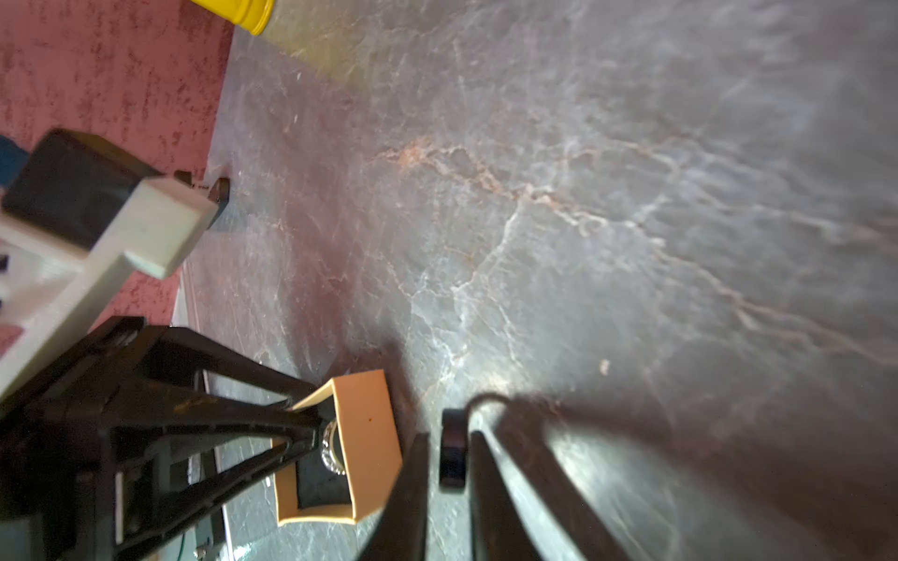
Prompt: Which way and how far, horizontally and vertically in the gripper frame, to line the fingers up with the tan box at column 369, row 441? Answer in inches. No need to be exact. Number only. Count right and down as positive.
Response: -1, 1

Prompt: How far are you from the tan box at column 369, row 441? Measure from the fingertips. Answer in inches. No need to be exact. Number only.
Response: 2

